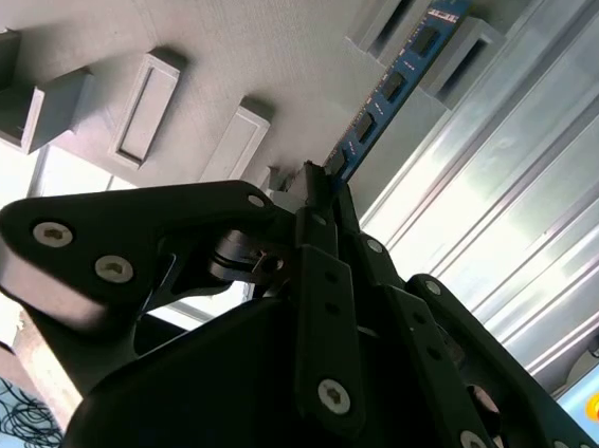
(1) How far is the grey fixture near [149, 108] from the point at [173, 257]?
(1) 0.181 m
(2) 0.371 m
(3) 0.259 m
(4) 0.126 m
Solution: 4
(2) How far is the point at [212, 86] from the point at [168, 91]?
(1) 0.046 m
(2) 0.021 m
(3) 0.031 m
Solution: 2
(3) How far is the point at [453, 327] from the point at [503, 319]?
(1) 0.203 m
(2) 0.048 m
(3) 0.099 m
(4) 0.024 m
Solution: 1
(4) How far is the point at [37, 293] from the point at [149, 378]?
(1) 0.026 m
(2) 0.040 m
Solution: 1
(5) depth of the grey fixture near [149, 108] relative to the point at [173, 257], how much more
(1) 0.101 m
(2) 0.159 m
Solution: 1
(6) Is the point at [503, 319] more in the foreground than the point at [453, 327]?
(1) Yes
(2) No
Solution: 2
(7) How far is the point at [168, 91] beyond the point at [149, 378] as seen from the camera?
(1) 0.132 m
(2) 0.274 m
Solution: 1
